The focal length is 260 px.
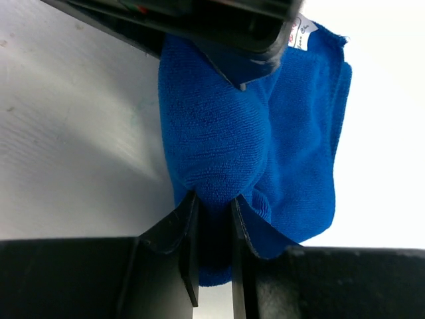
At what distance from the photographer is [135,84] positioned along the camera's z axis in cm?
15.4

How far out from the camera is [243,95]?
12.2cm

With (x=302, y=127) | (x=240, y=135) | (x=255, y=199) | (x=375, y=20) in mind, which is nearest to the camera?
(x=240, y=135)

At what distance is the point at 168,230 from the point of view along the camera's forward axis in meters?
0.086

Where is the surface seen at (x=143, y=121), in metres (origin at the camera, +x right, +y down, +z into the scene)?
(-0.046, -0.026, 0.160)

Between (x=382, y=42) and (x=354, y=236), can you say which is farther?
(x=354, y=236)

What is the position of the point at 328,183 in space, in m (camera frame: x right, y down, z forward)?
(0.078, 0.014, 0.185)

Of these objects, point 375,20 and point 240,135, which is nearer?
point 240,135

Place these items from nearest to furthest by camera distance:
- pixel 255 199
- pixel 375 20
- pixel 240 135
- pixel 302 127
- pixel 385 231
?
1. pixel 240 135
2. pixel 255 199
3. pixel 302 127
4. pixel 375 20
5. pixel 385 231

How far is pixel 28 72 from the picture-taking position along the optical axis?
5.27 inches

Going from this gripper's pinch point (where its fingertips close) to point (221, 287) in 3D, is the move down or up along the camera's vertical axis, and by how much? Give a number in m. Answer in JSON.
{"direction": "down", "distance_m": 0.082}

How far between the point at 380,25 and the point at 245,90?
0.171 metres

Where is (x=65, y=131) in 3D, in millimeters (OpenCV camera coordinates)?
(-86, -18, 146)

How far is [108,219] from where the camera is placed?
165 mm

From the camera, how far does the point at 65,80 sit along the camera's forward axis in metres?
0.141

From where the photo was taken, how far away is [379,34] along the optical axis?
0.215 meters

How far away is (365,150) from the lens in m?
0.237

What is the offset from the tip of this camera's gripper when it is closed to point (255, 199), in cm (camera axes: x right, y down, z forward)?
(2.3, 0.3, 0.4)

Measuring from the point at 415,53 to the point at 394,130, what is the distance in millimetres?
71

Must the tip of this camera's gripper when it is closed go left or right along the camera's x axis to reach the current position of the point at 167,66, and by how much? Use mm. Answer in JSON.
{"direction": "left", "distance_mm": 21}

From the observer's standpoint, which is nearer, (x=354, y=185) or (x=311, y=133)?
(x=311, y=133)

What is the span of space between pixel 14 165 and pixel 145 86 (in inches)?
3.29

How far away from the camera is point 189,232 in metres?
0.085

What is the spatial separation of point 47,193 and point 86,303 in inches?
5.75

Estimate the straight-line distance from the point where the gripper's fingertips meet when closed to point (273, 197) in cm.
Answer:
4.3

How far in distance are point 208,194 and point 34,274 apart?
0.094m

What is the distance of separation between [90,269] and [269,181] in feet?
0.473
